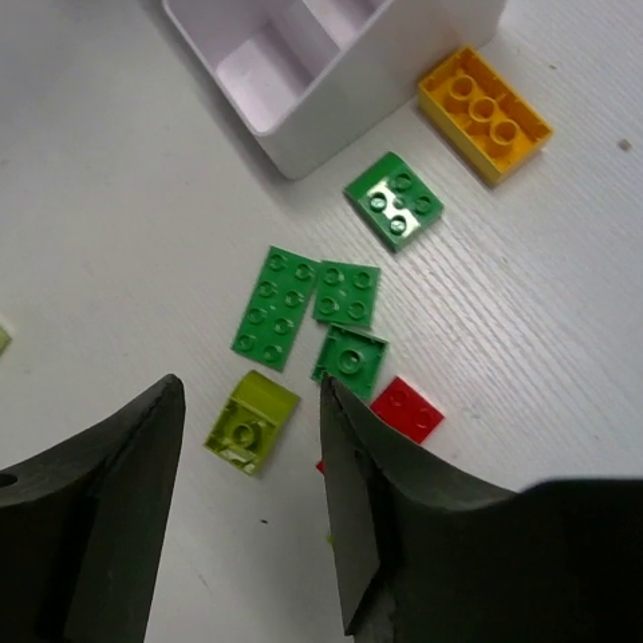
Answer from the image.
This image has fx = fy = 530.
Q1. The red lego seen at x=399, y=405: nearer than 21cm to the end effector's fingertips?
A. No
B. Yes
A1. B. Yes

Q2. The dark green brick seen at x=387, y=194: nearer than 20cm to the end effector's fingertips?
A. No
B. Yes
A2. B. Yes

